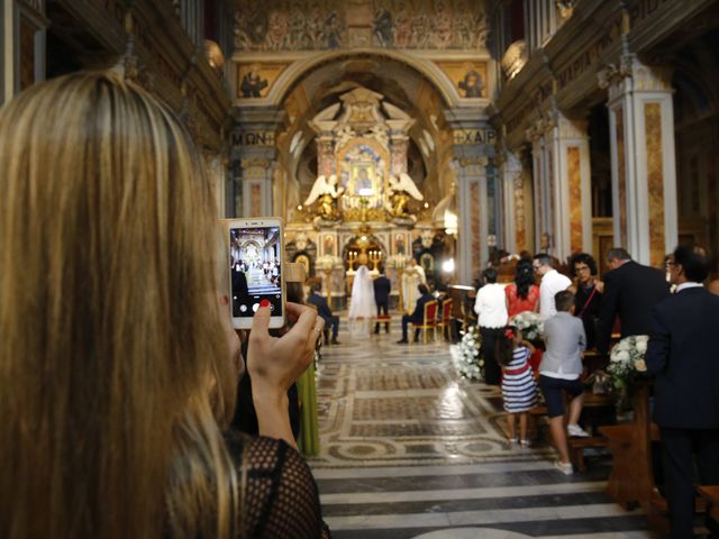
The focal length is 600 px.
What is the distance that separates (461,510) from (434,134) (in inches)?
874

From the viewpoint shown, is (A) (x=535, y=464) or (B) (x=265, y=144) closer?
(A) (x=535, y=464)

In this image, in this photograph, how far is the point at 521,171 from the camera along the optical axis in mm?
17812

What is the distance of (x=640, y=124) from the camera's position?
9.69 meters

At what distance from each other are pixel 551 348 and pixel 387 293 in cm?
1099

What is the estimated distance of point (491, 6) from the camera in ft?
61.8

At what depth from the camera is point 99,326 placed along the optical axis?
0.75 meters

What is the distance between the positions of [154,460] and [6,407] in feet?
0.62

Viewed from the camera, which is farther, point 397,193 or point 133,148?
point 397,193

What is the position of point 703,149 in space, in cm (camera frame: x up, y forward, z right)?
(283, 1421, 814)

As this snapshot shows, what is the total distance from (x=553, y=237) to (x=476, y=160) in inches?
246

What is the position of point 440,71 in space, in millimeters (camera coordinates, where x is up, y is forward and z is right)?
(6295, 19078, 2586)

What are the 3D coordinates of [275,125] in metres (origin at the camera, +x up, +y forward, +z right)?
(4.59, 19.09, -2.66)

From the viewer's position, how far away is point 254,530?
0.78m

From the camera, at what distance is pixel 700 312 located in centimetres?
323

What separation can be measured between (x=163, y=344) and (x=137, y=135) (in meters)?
0.27

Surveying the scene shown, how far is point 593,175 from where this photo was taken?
18.5 meters

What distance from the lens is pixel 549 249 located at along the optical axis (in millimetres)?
13531

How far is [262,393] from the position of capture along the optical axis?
3.99ft

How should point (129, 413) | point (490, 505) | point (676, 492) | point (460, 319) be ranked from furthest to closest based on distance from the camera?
point (460, 319) > point (490, 505) > point (676, 492) > point (129, 413)

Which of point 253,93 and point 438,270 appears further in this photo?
point 438,270

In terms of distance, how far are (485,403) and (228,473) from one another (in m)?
7.25

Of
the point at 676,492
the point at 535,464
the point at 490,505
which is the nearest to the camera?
the point at 676,492
